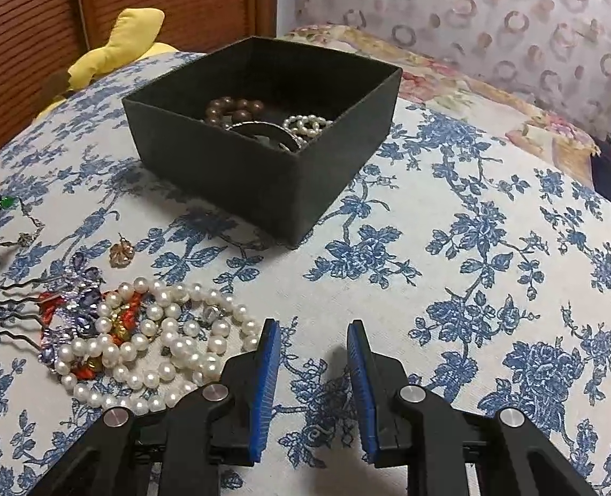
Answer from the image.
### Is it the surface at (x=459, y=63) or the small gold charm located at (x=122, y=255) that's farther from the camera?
The surface at (x=459, y=63).

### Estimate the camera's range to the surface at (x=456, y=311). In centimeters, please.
14.4 centimeters.

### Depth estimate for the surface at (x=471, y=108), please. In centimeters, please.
91.5 centimeters.

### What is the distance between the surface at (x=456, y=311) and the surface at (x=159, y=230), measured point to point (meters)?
0.162 meters.

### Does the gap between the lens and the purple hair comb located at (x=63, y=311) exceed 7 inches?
No.

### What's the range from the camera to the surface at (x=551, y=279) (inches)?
6.1 inches.

